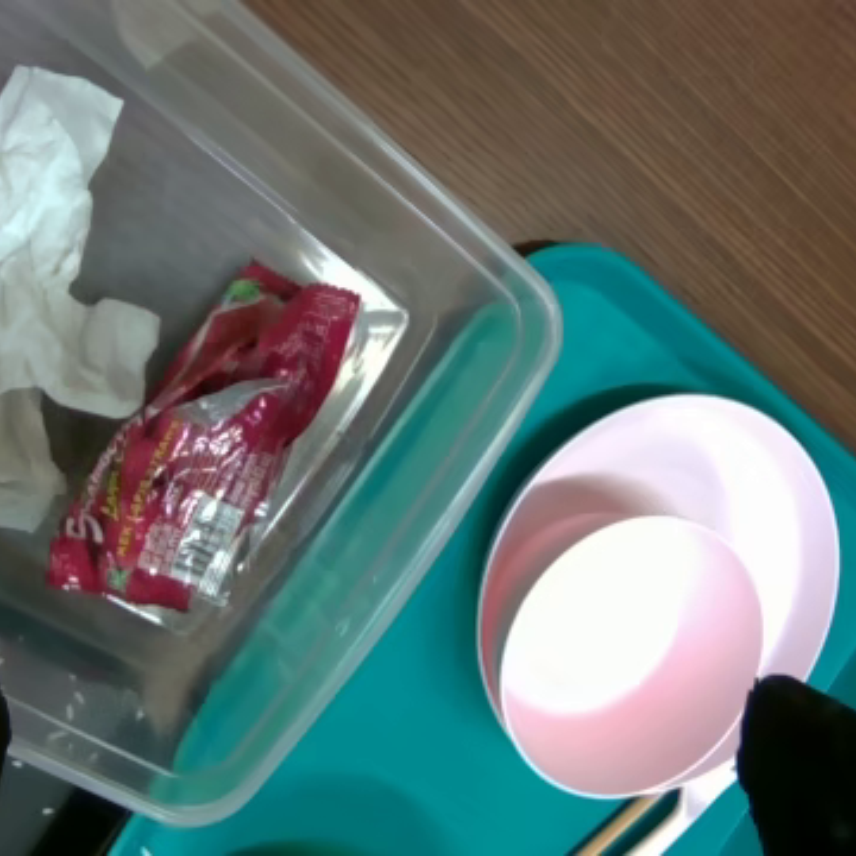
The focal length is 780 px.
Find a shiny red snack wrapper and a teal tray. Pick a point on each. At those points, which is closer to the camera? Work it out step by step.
Shiny red snack wrapper: pixel (148, 543), depth ≈ 25.4 cm
Teal tray: pixel (403, 781), depth ≈ 34.5 cm
Comparison: 25.4 < 34.5
Answer: shiny red snack wrapper
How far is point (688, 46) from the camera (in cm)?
32.5
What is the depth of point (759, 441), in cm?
33.9
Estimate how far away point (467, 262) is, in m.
0.219
